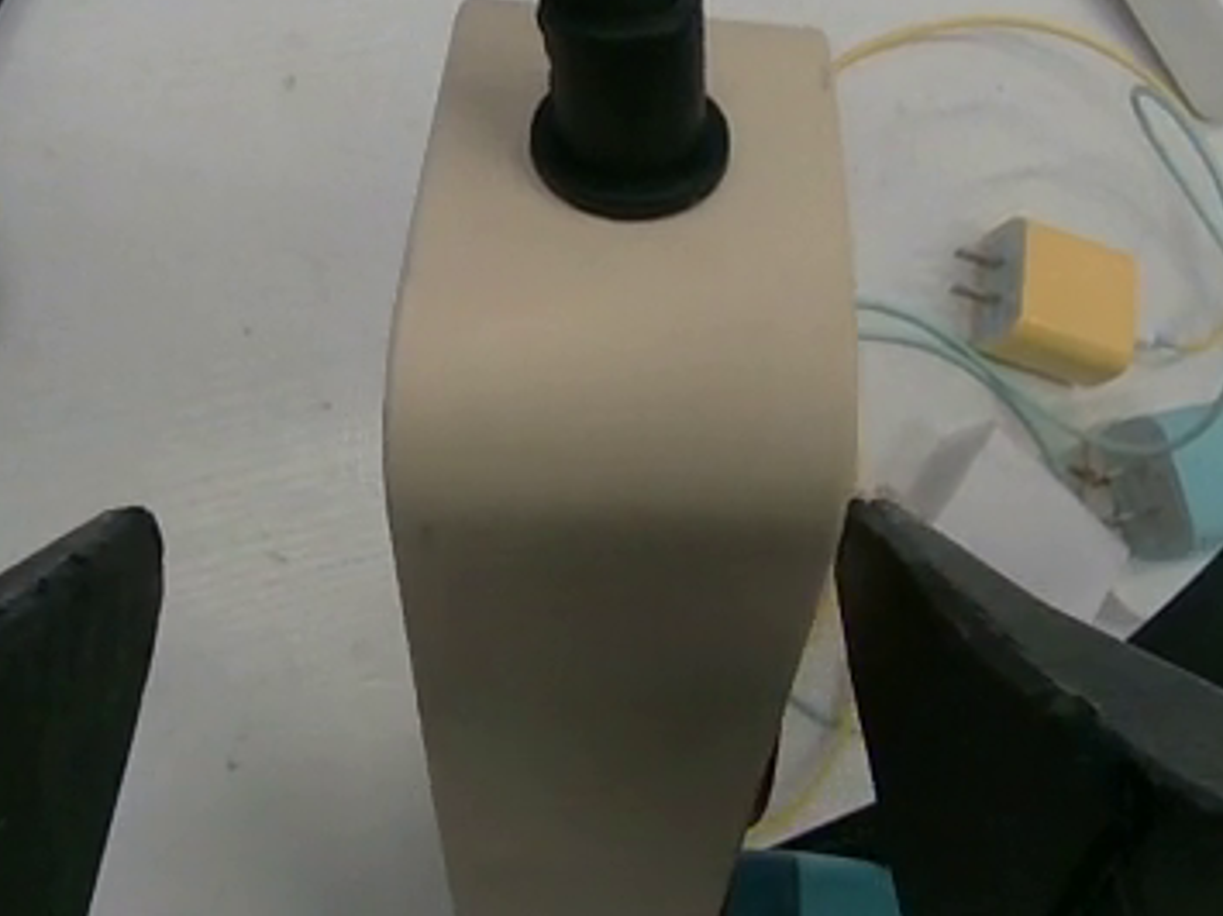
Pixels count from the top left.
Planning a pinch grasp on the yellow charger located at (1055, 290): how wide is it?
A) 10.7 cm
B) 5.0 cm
B
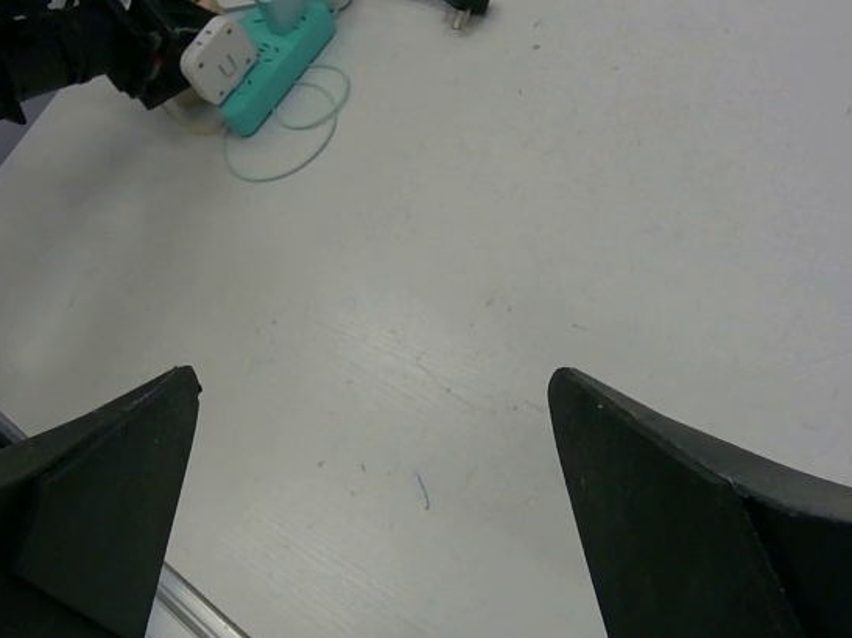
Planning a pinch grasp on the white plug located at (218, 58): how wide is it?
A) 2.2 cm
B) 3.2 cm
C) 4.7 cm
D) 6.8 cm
D
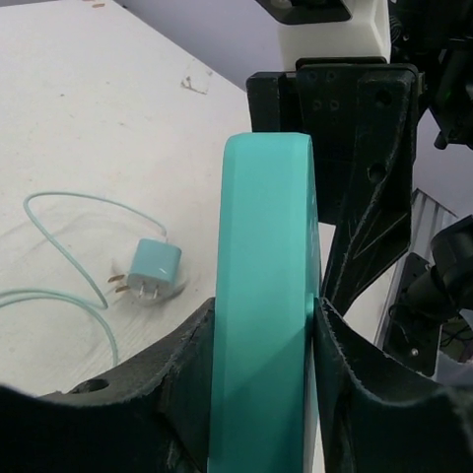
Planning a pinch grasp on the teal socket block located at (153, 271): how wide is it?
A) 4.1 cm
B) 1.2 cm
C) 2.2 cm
A
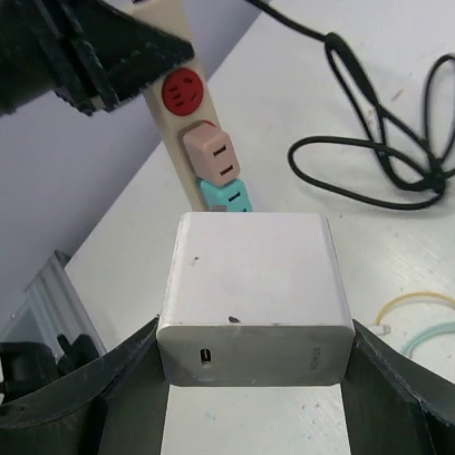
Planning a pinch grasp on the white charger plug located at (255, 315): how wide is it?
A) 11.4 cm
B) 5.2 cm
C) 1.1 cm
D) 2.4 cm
B
